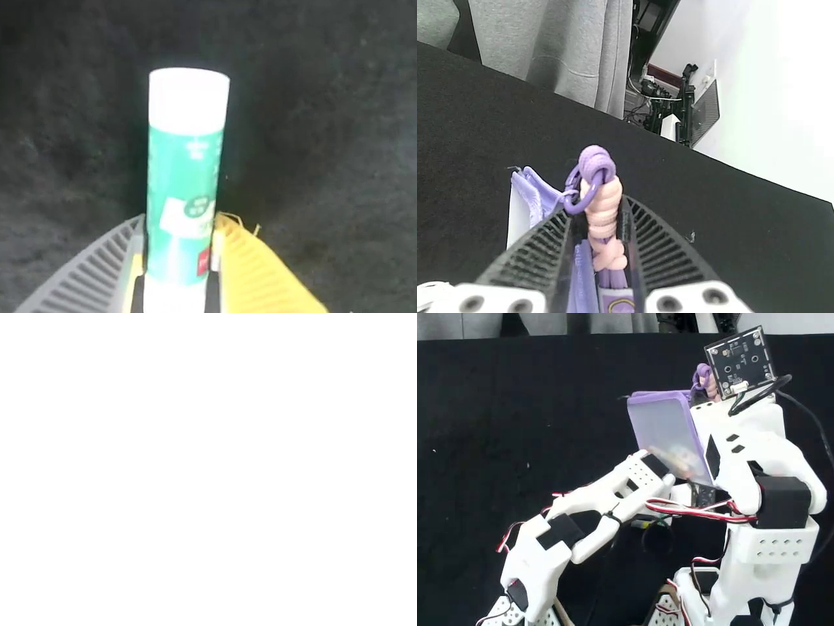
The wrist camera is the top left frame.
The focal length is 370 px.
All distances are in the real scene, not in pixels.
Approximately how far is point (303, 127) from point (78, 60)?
71 mm

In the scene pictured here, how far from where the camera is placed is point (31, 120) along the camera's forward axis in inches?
4.37

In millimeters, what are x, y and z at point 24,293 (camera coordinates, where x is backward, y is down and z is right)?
(-144, 54, -73)

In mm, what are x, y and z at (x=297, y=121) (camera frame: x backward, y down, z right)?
(-119, -11, 27)

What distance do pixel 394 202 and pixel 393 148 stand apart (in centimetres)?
2.1

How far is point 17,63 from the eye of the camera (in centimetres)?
10.3

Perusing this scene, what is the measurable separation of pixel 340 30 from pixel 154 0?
0.169 ft

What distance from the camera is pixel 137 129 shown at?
11.5 cm

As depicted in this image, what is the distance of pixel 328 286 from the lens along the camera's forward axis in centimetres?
15.3

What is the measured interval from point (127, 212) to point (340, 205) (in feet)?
0.242

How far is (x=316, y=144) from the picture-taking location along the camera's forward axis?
12.3cm

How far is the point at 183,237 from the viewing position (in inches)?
4.67

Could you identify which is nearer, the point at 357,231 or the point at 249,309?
the point at 249,309

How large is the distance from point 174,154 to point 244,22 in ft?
0.135

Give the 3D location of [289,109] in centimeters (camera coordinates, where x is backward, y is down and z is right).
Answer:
(-11.6, -1.4, 2.5)

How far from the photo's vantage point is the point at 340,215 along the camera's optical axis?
5.37 inches

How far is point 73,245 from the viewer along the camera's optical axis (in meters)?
0.135

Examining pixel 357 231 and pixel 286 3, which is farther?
pixel 357 231

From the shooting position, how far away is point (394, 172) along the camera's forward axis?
0.425 feet

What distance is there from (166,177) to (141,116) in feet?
0.067

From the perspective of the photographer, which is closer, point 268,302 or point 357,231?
point 268,302
